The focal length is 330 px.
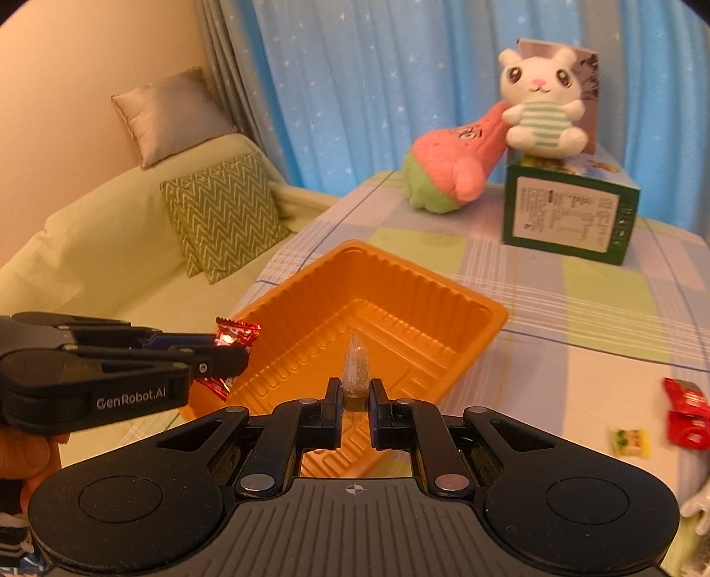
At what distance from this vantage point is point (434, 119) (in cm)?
75.5

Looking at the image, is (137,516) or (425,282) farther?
(425,282)

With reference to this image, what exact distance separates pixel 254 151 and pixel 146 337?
51.15 inches

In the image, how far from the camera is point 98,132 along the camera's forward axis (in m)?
0.942

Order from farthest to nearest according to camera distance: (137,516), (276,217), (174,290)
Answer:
(276,217) → (174,290) → (137,516)

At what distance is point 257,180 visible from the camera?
1.141 meters

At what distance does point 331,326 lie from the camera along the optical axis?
0.392 metres

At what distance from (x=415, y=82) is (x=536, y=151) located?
0.515 m

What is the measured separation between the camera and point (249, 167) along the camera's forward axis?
3.662ft

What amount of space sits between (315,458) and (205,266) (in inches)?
39.68

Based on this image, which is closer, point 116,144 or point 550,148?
point 550,148

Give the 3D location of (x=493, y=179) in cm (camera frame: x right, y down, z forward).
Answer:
(28.0, -25.7, 59.5)

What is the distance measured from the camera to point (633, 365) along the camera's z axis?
0.873 ft

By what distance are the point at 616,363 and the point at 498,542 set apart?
355 millimetres

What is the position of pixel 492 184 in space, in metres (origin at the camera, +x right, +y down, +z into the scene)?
(0.286, -0.253, 0.611)

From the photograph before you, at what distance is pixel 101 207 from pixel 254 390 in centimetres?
106.7

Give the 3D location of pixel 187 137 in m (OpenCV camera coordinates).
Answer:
(-0.666, -0.675, 1.078)

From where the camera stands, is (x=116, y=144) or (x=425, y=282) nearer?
(x=425, y=282)

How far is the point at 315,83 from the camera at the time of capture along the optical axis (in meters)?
0.979

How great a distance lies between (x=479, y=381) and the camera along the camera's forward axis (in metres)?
0.305

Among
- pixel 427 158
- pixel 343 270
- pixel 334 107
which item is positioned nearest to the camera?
pixel 343 270

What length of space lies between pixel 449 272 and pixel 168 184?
106.2 centimetres

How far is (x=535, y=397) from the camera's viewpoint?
27.8 cm
